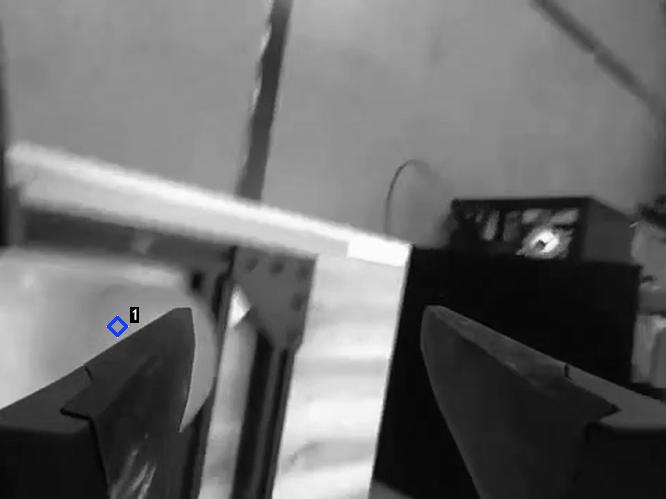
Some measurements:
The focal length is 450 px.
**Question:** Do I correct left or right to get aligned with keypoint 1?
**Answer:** Left

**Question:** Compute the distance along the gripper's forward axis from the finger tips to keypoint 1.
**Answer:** 66mm

